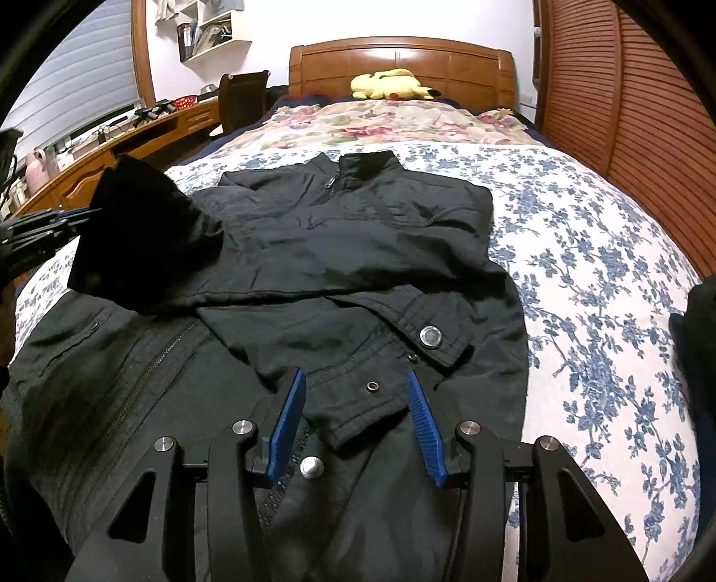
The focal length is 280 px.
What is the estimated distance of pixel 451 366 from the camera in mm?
178

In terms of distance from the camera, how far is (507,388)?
0.157 meters

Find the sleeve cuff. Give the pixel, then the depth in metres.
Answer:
[403, 354], 0.189 metres

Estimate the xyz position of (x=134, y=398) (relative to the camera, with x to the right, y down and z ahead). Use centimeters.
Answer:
(-19.5, 8.0, 17.2)

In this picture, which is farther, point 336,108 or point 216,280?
point 336,108

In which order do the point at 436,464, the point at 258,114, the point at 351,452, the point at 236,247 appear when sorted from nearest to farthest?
the point at 436,464
the point at 351,452
the point at 236,247
the point at 258,114

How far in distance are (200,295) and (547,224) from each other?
0.447 metres

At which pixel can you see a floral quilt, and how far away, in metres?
(381, 121), 1.053 metres

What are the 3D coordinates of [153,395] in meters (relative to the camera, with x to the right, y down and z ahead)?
(-0.173, 0.075, 0.177)

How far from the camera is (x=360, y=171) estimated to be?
0.416 m

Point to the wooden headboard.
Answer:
(403, 58)

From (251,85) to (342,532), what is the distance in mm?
1967

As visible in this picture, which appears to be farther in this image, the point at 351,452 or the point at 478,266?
the point at 478,266

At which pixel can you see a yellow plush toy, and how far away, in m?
(389, 85), 1.176 m

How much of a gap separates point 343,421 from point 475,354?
0.348 ft

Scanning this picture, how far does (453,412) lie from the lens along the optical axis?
0.281 feet

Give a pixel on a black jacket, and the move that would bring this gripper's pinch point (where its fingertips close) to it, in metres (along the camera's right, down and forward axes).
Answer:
(340,251), offset (-0.017, -0.085, 0.109)

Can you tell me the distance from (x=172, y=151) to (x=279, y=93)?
795 millimetres

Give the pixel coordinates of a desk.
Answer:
[112, 148]

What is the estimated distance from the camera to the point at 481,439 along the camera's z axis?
0.069m

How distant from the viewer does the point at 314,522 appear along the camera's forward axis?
112mm

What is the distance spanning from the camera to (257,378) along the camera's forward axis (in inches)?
7.47

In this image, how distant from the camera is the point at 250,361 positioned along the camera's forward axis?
18.9 centimetres
